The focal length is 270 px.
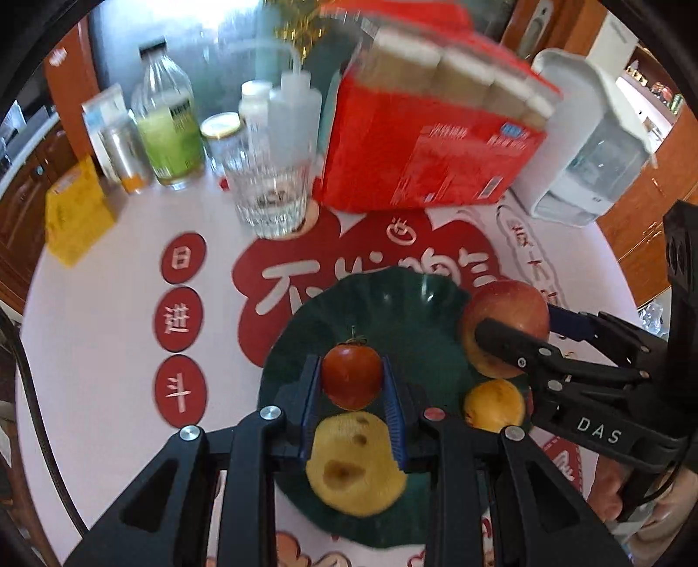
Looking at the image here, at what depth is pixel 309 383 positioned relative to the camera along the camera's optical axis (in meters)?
0.103

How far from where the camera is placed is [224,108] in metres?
0.261

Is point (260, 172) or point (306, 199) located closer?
point (260, 172)

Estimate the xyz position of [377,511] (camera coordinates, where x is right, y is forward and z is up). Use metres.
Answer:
(0.019, 0.129, -0.137)

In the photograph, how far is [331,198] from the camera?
0.890ft

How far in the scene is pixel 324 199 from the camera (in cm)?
28.0

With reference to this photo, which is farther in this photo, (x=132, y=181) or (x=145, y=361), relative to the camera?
(x=132, y=181)

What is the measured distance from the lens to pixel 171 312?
8.31 inches

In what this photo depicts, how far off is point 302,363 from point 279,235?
0.137 metres

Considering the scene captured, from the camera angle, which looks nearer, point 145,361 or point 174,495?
point 174,495

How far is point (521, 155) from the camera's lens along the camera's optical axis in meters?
0.249

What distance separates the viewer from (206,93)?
0.236m

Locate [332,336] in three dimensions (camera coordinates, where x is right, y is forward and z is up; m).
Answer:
(-0.012, 0.210, -0.032)

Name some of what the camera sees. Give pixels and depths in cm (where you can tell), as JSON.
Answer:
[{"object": "dark green plate", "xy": [393, 305], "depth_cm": 22.7}, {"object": "white dispenser", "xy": [585, 144]}, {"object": "drinking glass", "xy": [272, 201]}, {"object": "yellow box", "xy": [76, 214]}]

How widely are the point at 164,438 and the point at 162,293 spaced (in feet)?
0.446

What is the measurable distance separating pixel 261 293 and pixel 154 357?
0.119 meters

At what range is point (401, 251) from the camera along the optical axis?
0.281 m

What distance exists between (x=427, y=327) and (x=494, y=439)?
166 mm
